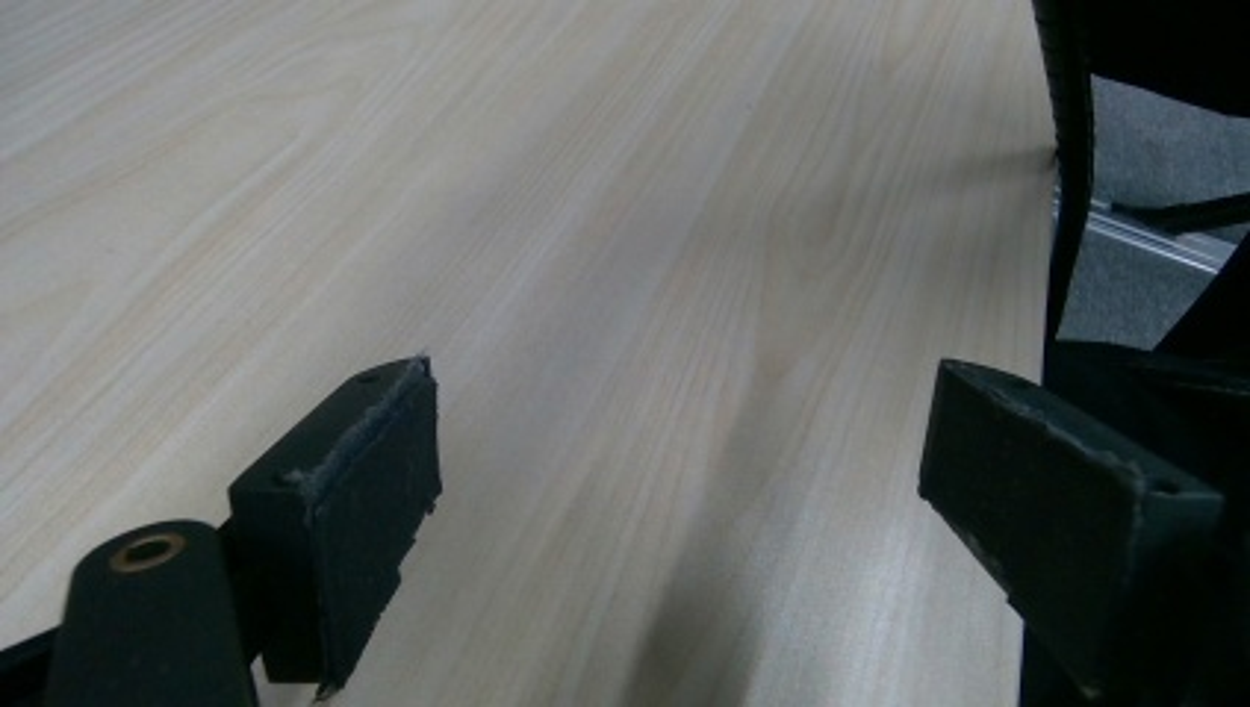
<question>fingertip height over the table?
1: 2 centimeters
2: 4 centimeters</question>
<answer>2</answer>
